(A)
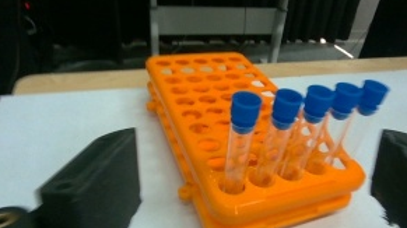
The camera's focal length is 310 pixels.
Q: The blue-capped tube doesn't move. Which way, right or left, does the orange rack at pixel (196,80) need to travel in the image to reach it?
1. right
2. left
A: 1
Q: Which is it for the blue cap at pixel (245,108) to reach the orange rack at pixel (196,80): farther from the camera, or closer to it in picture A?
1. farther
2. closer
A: 1
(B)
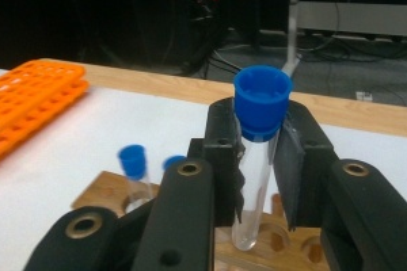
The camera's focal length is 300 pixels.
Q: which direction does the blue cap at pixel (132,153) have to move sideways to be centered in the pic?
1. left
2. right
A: 2
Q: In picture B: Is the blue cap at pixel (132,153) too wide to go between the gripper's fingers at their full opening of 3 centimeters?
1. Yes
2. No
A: 2
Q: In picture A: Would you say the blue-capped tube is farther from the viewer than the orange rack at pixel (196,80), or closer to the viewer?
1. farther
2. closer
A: 2
